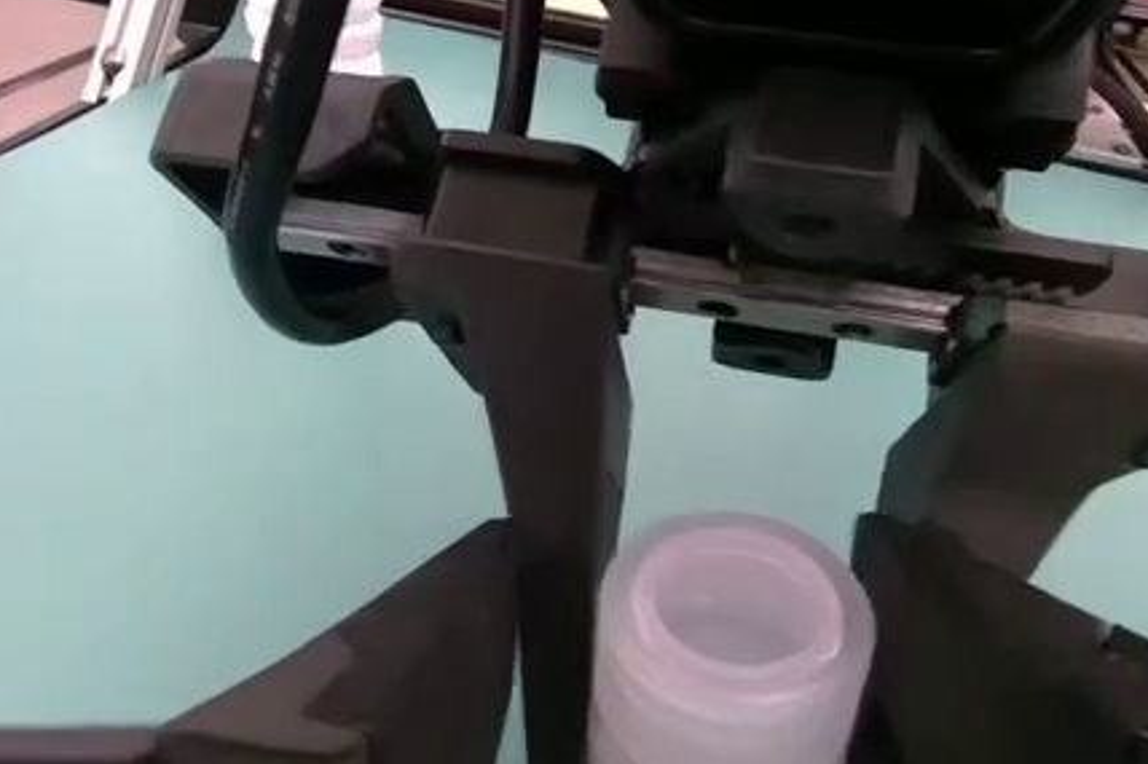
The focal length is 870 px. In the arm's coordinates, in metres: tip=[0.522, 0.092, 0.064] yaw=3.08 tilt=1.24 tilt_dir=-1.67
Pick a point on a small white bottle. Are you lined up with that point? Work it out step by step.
Small white bottle: at (720, 666)
Spot straight below the gripper: (685, 550)
Error right in the picture ≈ 0.002 m
Error up in the picture ≈ -0.019 m
Picture right, in the arm's axes = (cos(yaw), sin(yaw)) = (cos(3.08), sin(3.08)) = (-0.998, 0.062)
Picture up, in the arm's axes = (-sin(yaw), cos(yaw)) = (-0.062, -0.998)
Move = error right · picture right + error up · picture up = 0.002 · (-0.998, 0.062) + (-0.019) · (-0.062, -0.998) = (-0.001, 0.019) m
Target = tip + move = (0.522, 0.092) + (-0.001, 0.019) = (0.521, 0.111) m
Length of the move = √((-0.001)² + 0.019²) = 0.019 m
Lined up (within 0.02 m)? 0.019 < 0.02, so yes
